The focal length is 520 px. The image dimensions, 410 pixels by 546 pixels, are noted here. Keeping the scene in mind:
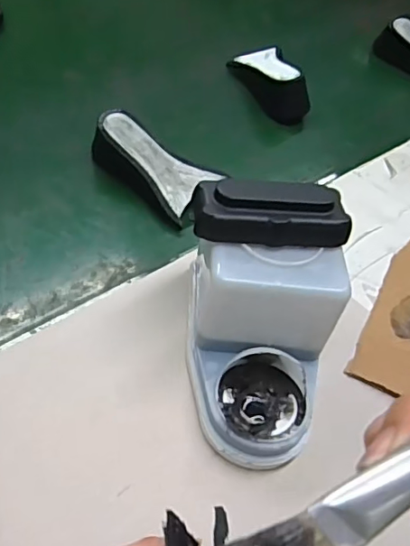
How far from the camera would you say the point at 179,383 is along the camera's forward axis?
398 millimetres

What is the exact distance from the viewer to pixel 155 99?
732 mm

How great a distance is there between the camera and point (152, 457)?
1.152 ft

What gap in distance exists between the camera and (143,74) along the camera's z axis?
0.777m

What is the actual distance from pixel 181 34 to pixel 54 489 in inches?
29.61

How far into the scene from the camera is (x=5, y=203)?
0.533 metres

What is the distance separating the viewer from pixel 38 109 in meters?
0.665

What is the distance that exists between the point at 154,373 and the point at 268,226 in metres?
0.145

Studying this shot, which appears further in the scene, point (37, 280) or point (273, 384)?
point (37, 280)

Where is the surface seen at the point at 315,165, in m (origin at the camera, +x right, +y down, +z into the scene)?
(0.132, -0.128, 0.655)

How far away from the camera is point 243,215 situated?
0.357 meters

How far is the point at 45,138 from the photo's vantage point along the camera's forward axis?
0.627 meters

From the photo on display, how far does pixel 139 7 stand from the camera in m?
0.906

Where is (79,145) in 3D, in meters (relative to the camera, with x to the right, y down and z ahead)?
(-0.152, -0.152, 0.632)

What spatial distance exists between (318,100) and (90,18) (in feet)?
1.265

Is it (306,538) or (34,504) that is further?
(34,504)

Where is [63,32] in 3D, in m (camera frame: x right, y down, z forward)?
(-0.217, -0.363, 0.814)

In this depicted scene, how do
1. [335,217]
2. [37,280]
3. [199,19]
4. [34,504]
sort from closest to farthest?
[34,504], [335,217], [37,280], [199,19]

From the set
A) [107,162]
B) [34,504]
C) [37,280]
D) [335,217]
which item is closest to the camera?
[34,504]

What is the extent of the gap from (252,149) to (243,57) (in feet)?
0.618

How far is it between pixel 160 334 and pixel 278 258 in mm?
127

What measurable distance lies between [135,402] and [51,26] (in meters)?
0.670

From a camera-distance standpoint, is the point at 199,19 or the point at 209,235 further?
the point at 199,19
